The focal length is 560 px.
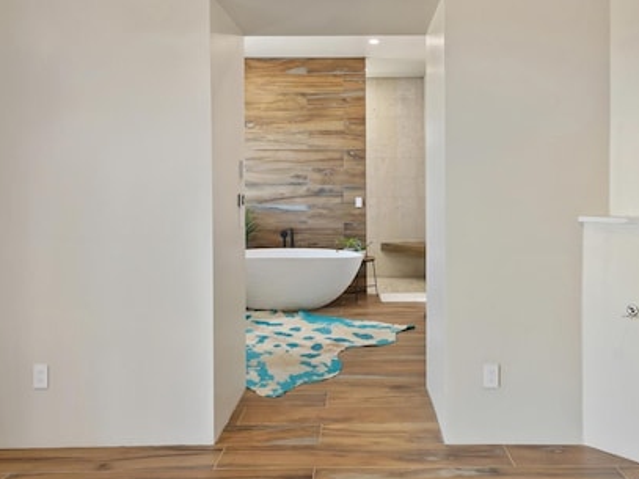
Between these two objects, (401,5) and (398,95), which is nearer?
(401,5)

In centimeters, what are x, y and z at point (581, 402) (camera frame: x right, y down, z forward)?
(123, 76, 262)

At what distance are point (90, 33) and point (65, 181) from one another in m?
0.69

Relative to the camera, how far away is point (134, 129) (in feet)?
8.66

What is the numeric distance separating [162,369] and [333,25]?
1.97 m

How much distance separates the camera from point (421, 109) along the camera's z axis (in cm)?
716

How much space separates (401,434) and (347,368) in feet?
3.37

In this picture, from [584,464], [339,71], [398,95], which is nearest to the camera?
[584,464]

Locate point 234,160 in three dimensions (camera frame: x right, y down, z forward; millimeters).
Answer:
(-448, -425, 3038)

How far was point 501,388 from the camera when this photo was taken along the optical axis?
264cm

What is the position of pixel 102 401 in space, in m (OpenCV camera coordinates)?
(-0.99, 0.74, 2.76)

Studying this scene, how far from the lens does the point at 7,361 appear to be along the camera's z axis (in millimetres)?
2774

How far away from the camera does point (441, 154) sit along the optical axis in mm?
2652

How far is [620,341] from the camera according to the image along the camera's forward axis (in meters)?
2.47

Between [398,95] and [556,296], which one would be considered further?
[398,95]

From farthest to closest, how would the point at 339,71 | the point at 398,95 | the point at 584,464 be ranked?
the point at 398,95
the point at 339,71
the point at 584,464

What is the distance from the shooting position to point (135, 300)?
2714mm

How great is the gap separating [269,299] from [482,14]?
136 inches

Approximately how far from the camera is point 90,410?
2.77 metres

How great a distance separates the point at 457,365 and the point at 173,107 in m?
1.78

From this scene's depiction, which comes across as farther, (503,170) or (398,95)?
(398,95)

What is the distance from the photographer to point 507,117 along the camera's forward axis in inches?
99.1

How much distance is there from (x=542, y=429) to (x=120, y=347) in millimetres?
1997
